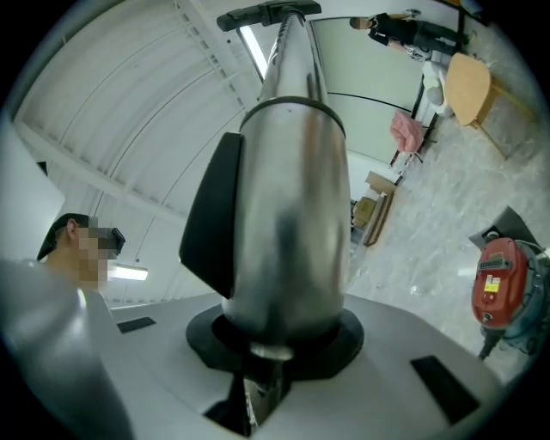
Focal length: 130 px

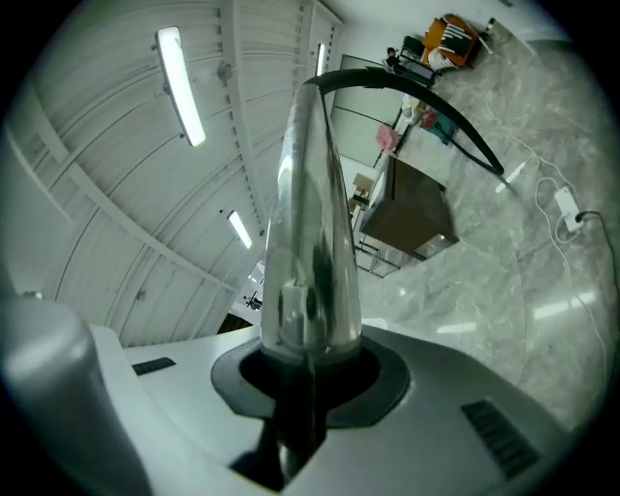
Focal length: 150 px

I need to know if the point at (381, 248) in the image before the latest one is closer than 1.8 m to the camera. No
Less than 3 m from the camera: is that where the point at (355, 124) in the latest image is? No
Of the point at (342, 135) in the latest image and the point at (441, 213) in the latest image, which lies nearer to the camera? The point at (441, 213) in the latest image
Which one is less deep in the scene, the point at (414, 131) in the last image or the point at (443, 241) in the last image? The point at (443, 241) in the last image
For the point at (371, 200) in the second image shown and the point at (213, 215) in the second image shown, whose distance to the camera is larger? The point at (213, 215) in the second image shown
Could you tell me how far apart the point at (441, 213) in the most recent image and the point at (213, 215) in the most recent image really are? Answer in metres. 2.97 m
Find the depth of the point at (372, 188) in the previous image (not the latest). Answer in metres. 3.89 m
